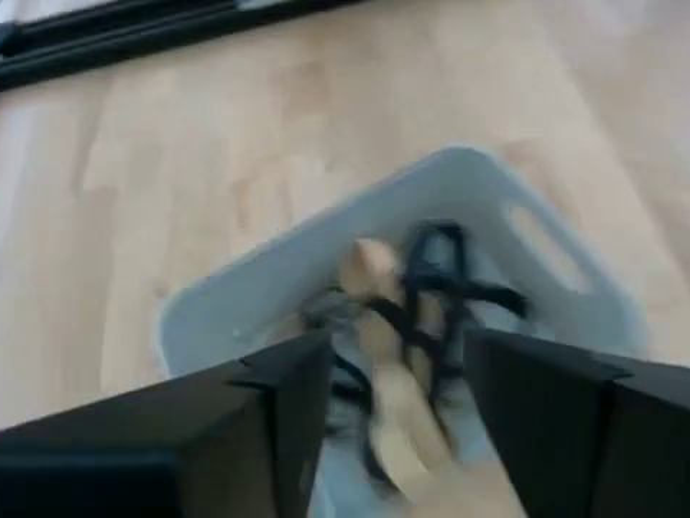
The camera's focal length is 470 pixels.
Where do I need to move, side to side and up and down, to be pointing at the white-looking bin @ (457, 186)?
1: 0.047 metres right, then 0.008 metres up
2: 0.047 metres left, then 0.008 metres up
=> 1
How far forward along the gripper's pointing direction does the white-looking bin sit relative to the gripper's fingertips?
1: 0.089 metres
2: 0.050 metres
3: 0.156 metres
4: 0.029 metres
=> 3
